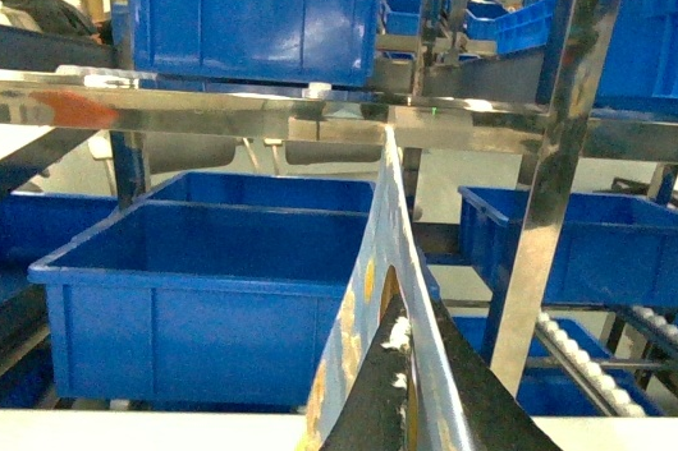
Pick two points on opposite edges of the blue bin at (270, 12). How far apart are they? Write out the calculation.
Physical span ~ 32.2 cm
Opposite edges: (129, 3), (377, 19)
Span in the image = sqrt((377 - 129)**2 + (19 - 3)**2) = 249 px
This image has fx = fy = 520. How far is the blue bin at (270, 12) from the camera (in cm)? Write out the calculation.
Distance = focal length * physical span / span in the image = 520 * 32.2 / 249 = 67.2 cm
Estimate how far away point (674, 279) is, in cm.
101.2
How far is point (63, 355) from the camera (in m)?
0.587
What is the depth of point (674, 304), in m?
1.022
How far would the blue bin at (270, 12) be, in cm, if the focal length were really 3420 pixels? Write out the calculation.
Distance = focal length * physical span / span in the image = 3420 * 32.2 / 249 = 442.3 cm
